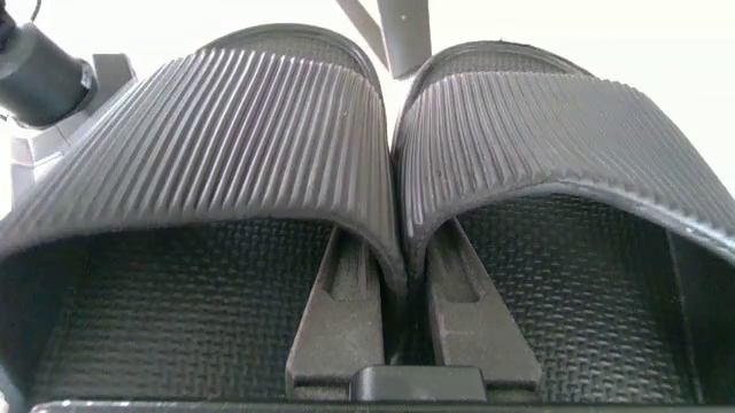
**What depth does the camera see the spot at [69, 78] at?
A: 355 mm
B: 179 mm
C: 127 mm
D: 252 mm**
A

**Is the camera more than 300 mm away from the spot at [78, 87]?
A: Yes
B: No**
A

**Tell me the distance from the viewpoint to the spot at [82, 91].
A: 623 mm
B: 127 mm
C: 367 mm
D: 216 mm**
C

